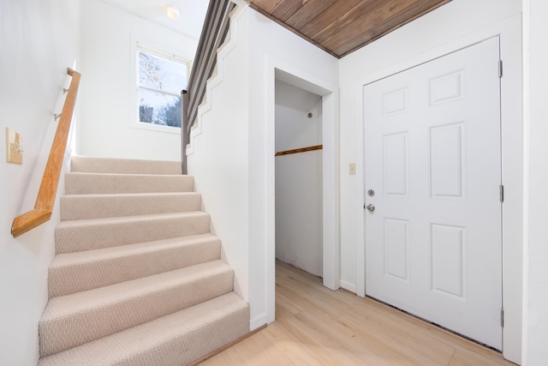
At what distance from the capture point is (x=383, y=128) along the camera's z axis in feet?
6.27

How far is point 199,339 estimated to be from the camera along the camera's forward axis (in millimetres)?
1309

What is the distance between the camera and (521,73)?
1261mm

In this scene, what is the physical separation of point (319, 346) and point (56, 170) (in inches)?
71.2

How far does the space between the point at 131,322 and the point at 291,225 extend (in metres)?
1.98

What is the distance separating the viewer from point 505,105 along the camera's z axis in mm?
1324

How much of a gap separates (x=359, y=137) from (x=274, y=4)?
50.3 inches

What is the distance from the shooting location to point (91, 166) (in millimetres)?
2201

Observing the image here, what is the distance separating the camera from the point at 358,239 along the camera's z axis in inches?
81.6

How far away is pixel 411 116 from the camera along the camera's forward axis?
1744mm

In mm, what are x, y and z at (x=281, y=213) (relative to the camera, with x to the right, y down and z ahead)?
(104, 429, 3094)

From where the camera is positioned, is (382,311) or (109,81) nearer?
(382,311)

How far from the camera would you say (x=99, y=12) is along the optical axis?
305 centimetres

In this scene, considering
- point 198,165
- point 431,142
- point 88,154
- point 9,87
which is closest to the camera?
point 9,87

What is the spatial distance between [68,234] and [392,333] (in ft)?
7.73

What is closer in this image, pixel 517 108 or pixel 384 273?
pixel 517 108

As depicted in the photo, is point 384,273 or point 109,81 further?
point 109,81

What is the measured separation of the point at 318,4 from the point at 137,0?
117 inches

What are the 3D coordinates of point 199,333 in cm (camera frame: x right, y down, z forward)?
(-45, 91, 131)

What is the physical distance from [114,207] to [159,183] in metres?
0.52

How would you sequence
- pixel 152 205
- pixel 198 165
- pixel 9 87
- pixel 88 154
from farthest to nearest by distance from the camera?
pixel 88 154 > pixel 198 165 > pixel 152 205 > pixel 9 87

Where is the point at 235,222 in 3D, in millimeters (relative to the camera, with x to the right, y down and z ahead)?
(-311, 314, 1726)

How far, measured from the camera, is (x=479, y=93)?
142 centimetres
